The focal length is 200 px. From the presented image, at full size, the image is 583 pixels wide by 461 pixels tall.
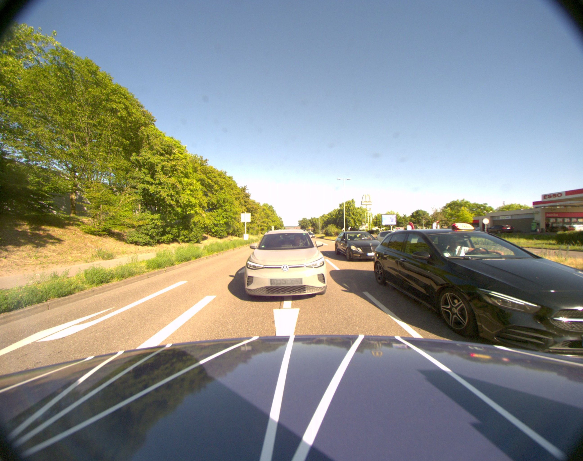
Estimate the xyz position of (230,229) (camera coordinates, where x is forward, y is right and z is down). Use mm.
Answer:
(33756, -10304, -618)

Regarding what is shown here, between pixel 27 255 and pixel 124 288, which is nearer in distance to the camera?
pixel 124 288

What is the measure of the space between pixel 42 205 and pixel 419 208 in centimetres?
7608

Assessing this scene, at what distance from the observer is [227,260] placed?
13.0 metres

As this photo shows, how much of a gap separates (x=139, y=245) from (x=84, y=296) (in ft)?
34.3

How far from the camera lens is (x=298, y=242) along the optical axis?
18.6ft

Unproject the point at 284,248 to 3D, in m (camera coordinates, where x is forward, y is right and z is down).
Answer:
(5.42, -0.21, 0.41)

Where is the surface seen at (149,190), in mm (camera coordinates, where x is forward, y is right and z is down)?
(13374, -9334, -2771)

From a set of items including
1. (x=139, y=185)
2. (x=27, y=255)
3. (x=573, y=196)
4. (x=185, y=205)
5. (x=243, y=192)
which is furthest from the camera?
(x=243, y=192)

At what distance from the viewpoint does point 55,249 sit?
33.0 feet

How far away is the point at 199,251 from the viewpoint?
40.1 feet

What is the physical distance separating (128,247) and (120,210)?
3069 millimetres

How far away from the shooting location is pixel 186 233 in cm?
1904

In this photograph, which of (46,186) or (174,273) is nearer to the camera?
(174,273)

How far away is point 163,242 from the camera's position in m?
17.5

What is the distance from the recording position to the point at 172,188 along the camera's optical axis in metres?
14.8

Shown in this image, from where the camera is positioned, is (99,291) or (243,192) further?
(243,192)

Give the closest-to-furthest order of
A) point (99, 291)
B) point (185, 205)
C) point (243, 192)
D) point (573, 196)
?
point (99, 291) → point (185, 205) → point (573, 196) → point (243, 192)

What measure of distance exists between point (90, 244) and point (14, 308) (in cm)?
1000

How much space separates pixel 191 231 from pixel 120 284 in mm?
14700

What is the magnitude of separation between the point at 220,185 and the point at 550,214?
180 feet

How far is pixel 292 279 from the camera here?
415cm

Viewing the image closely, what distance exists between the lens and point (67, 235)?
11.7m
